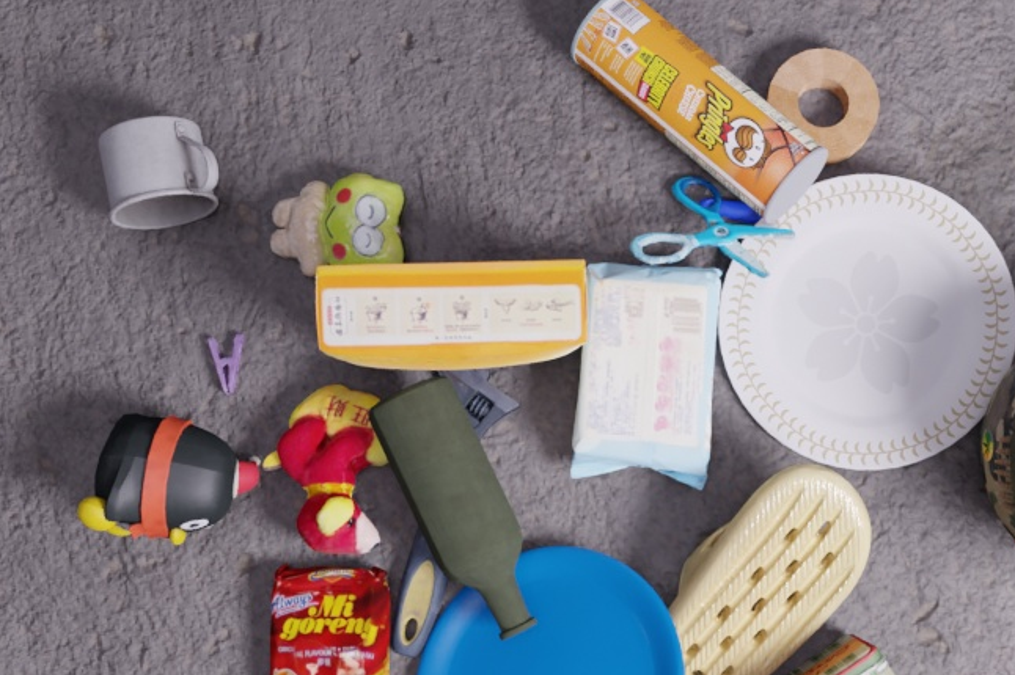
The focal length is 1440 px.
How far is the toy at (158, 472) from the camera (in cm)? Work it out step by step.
Edges: (114, 424), (258, 485)
Physical size parallel to the image plane ≈ 12.3 cm
Size in the image = √((258 − 114)² + (485 − 424)²) = 156 px
Depth = focal length × physical size ÷ size in the image = 1440 × 12.3 ÷ 156 = 113.5 cm
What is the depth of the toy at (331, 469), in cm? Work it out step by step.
Edges: (331, 384), (331, 554)
Physical size parallel to the image plane ≈ 13.6 cm
Size in the image = 554 − 384 = 170 px
Depth = focal length × physical size ÷ size in the image = 1440 × 13.6 ÷ 170 = 115.2 cm
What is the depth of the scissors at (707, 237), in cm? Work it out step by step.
Edges: (684, 175), (787, 235)
Physical size parallel to the image plane ≈ 9.7 cm
Size in the image = √((787 − 684)² + (235 − 175)²) = 119 px
Depth = focal length × physical size ÷ size in the image = 1440 × 9.7 ÷ 119 = 117.4 cm
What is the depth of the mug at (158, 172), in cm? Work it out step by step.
Edges: (102, 172), (218, 172)
Physical size parallel to the image plane ≈ 9.3 cm
Size in the image = 218 − 102 = 116 px
Depth = focal length × physical size ÷ size in the image = 1440 × 9.3 ÷ 116 = 115.4 cm
